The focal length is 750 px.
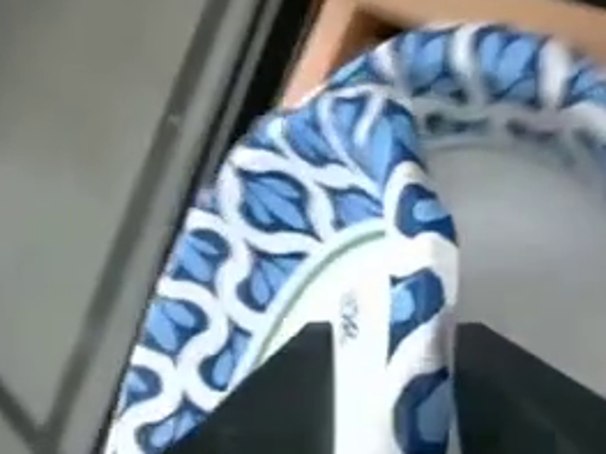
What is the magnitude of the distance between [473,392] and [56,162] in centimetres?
202.0

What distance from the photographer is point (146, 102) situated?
1786 mm

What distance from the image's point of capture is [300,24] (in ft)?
1.053

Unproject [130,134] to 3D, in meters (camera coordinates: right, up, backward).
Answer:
(-0.413, 0.221, -1.806)

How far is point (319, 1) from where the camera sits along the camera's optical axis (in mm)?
313

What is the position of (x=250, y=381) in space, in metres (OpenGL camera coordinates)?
(-0.006, -0.017, -0.084)

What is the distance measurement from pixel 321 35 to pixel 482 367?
0.227m

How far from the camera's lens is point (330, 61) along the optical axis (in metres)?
0.293

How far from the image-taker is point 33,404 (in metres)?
1.882

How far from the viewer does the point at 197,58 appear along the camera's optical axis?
1.695m

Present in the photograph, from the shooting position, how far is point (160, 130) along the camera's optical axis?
1739mm

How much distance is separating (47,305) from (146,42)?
705mm

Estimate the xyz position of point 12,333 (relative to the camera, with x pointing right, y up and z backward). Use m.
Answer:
(-0.764, -0.279, -1.990)

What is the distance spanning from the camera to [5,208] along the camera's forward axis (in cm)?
211.0

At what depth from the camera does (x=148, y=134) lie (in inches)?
69.33

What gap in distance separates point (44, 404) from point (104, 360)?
25.1 cm
